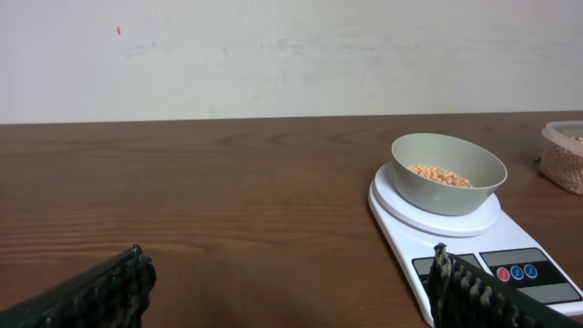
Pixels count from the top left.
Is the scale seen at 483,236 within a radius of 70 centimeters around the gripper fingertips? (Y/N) Y.
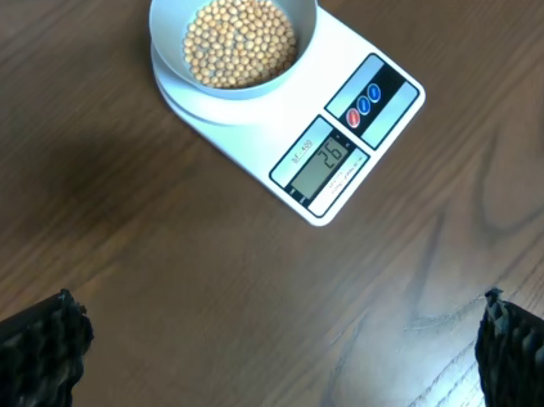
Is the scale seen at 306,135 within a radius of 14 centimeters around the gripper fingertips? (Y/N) N.
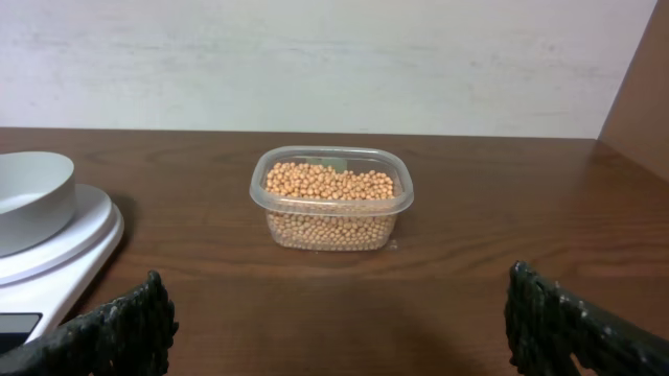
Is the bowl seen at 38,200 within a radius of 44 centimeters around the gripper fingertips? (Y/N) Y.
